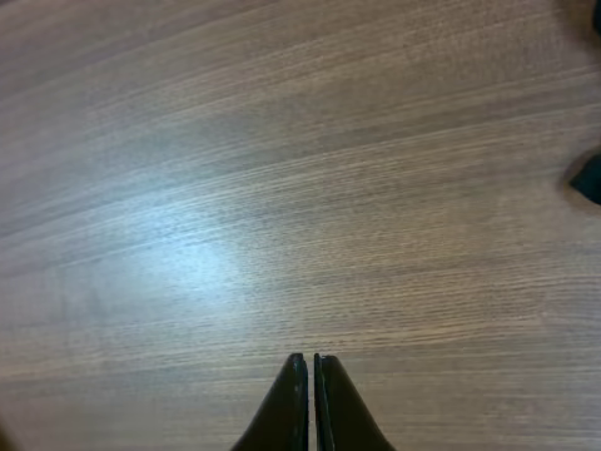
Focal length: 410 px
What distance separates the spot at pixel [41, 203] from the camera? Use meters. 0.404 meters.
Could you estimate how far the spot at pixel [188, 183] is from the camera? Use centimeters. 35.5 centimeters.
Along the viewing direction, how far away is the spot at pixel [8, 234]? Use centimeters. 41.6 centimeters.
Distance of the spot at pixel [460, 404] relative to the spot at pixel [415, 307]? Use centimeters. 7.3 centimeters.
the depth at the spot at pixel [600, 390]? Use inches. 10.0 inches.
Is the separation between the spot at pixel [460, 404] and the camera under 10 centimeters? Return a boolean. False
